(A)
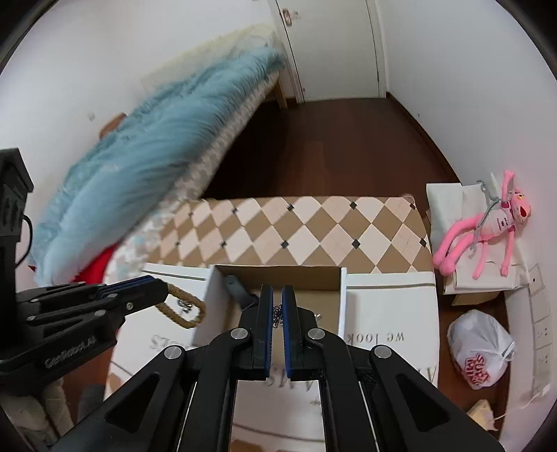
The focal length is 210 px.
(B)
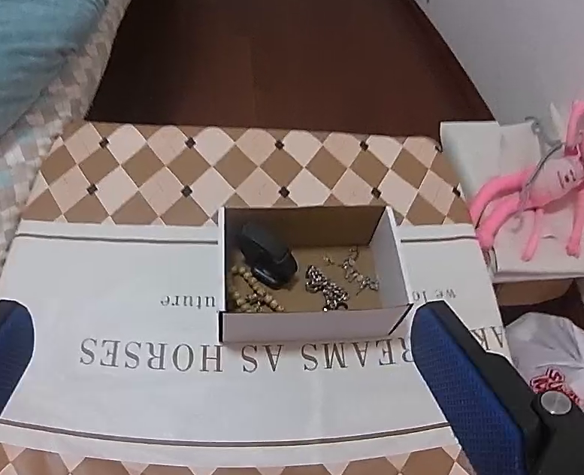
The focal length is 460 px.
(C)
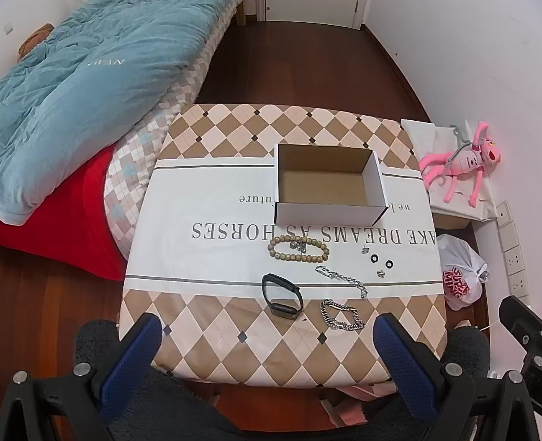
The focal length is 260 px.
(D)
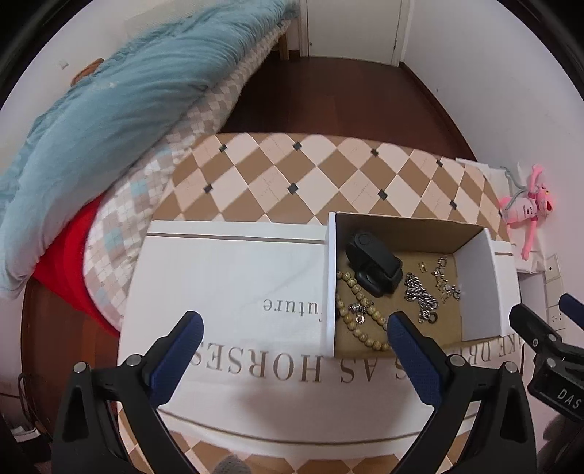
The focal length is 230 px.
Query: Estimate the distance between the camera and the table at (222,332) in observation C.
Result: 14.1in
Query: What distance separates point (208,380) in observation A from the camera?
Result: 2.0in
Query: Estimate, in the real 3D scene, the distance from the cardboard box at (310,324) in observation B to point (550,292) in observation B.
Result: 30.5in
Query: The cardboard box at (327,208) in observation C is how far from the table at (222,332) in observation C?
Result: 9.7in
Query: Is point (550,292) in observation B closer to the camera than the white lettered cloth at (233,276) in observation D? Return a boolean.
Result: false
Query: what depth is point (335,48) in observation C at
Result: 62.1in
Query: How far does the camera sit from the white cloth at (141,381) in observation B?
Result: 16.4in
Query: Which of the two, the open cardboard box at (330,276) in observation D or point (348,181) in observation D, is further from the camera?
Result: point (348,181) in observation D
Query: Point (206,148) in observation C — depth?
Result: 20.2in
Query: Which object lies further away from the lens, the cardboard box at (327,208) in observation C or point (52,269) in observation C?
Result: point (52,269) in observation C
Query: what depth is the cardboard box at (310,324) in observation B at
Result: 17.0in
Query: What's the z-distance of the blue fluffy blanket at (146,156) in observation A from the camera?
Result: 18.4in
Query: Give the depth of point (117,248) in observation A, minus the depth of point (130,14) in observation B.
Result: -46.5in
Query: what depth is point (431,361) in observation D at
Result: 2.6in
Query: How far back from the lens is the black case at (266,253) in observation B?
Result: 18.4in
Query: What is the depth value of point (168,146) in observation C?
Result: 20.4in
